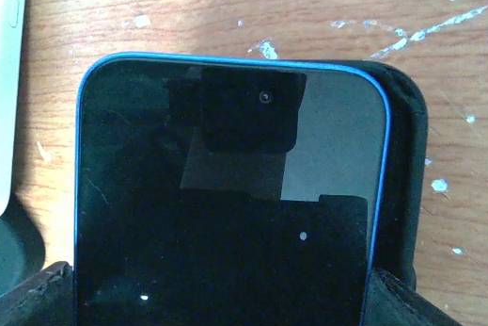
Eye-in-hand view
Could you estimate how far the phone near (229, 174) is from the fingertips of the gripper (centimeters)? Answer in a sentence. From the end effector fingertips to the phone near (229, 174) it is 3.0 centimeters.
